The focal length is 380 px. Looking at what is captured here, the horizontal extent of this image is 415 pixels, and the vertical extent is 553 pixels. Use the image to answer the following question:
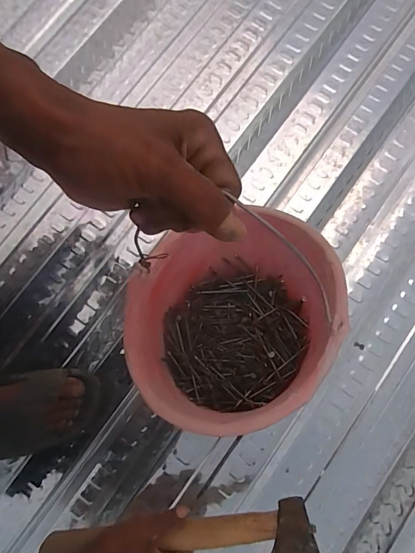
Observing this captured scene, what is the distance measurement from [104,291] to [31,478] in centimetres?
31.6

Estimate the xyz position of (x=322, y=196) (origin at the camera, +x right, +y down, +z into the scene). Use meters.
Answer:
(0.206, -0.138, 0.677)

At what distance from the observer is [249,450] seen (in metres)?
0.53

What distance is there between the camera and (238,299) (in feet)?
1.68

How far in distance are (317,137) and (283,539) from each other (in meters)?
0.63

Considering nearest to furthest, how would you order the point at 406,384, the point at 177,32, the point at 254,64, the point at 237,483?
the point at 237,483
the point at 406,384
the point at 254,64
the point at 177,32

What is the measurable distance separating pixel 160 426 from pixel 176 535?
185mm

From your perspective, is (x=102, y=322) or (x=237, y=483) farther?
(x=102, y=322)

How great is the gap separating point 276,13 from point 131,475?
825 mm

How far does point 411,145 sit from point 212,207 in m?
0.58

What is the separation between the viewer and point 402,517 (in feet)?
1.66

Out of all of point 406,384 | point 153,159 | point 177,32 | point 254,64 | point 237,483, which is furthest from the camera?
point 177,32

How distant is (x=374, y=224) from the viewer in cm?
60.5

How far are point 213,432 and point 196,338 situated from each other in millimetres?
148

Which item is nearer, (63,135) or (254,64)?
(63,135)

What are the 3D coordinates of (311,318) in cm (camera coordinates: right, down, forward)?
(13.2, 5.5, 46.9)

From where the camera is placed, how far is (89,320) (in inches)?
23.59

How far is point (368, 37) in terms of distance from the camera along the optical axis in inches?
29.70

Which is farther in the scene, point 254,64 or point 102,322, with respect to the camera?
point 254,64

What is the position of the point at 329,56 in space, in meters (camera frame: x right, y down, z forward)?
(0.234, -0.411, 0.747)

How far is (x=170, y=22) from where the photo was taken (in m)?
0.79

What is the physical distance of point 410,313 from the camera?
1.999 feet

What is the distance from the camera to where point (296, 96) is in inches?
28.62
